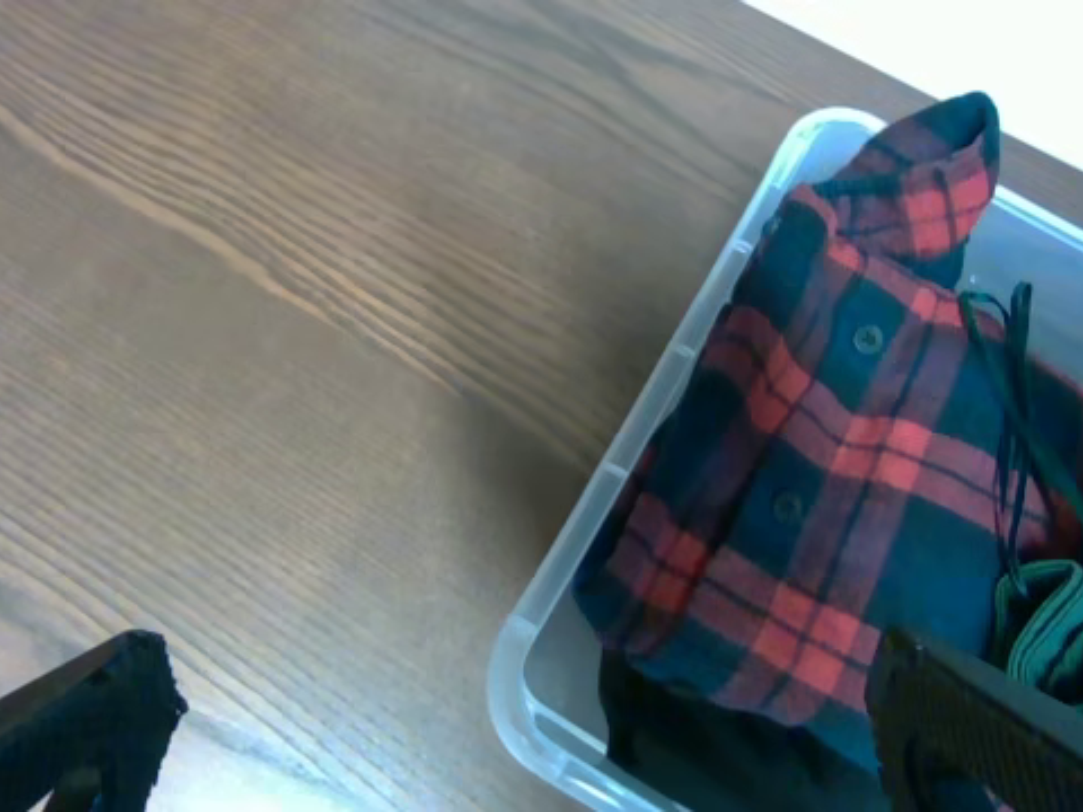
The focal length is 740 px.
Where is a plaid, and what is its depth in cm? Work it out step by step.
Location: (797, 533)
Opposite edges: (713, 330), (994, 484)
Size in the image = √((994 - 713)² + (484 - 330)²) = 320 px
Actual size ≈ 11.4 cm
Distance = focal length × actual size / size in the image = 740 × 11.4 / 320 = 26.4 cm
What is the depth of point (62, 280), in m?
0.38
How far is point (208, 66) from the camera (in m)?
0.44
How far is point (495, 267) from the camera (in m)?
0.41
